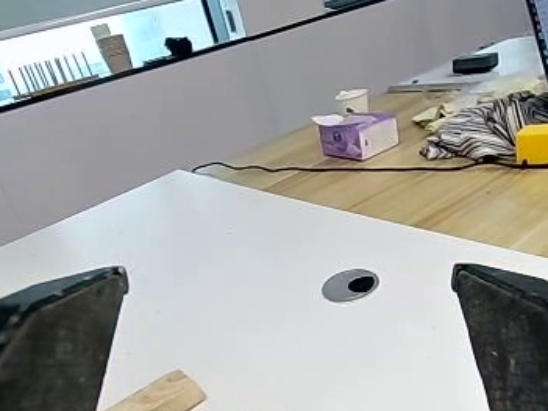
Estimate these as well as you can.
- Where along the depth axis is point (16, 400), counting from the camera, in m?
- It's roughly 0.062 metres from the lens.
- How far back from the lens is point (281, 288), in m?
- Depth: 0.512 metres.
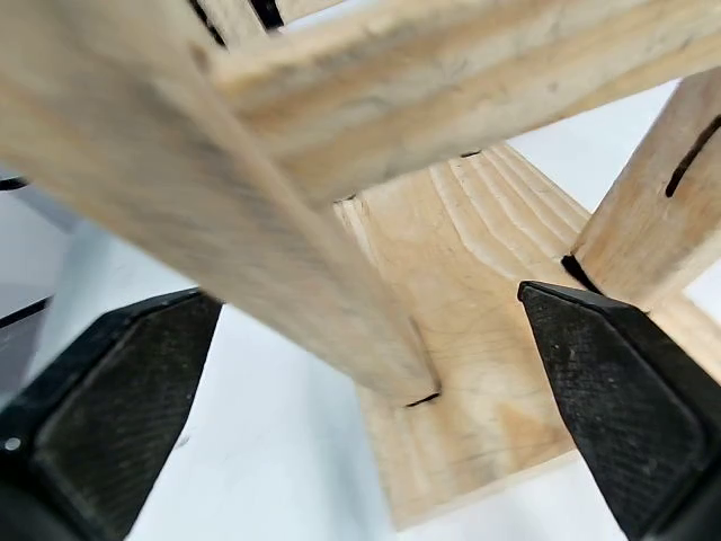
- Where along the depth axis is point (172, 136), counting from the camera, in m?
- It's roughly 0.046 metres from the lens.
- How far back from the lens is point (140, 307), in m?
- Depth: 0.070 metres.
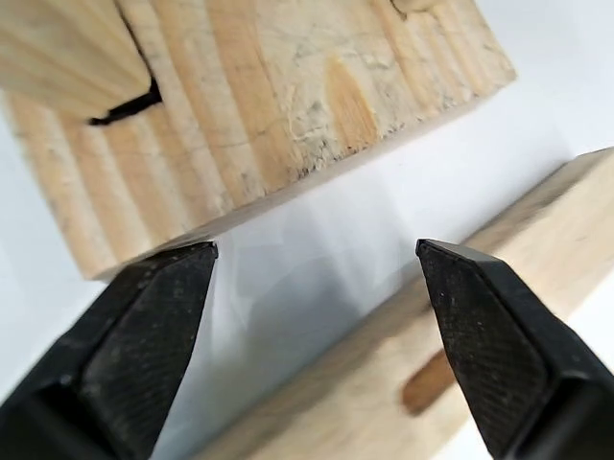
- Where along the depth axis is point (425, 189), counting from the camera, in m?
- It's roughly 0.124 metres from the lens.
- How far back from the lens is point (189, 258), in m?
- Depth: 0.078 metres.
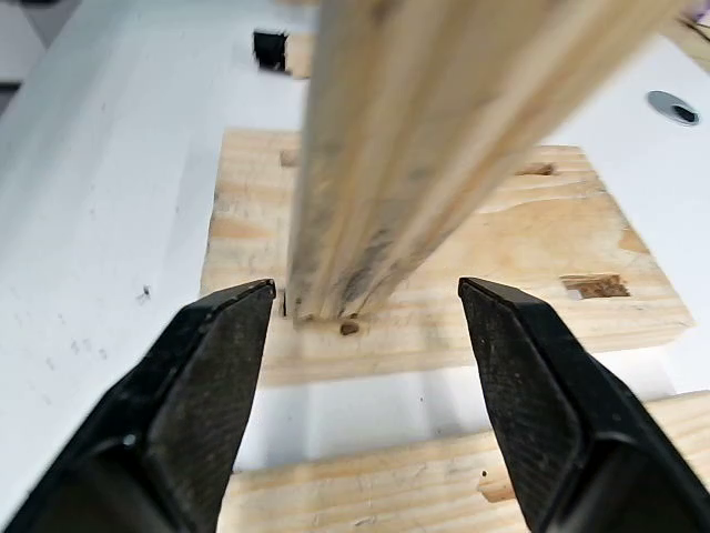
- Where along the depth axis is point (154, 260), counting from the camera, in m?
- It's roughly 0.175 metres from the lens.
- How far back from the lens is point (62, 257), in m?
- Depth: 0.169 metres.
